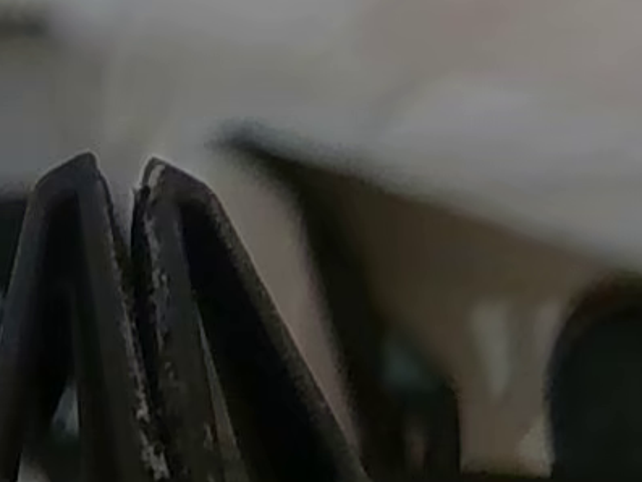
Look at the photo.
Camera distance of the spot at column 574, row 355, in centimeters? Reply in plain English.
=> The spot at column 574, row 355 appears at a camera distance of 63.1 cm.
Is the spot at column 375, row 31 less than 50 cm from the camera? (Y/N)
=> Y
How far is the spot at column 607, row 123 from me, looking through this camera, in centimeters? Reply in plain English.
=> The distance between the camera and the spot at column 607, row 123 comes out to 25.8 cm.
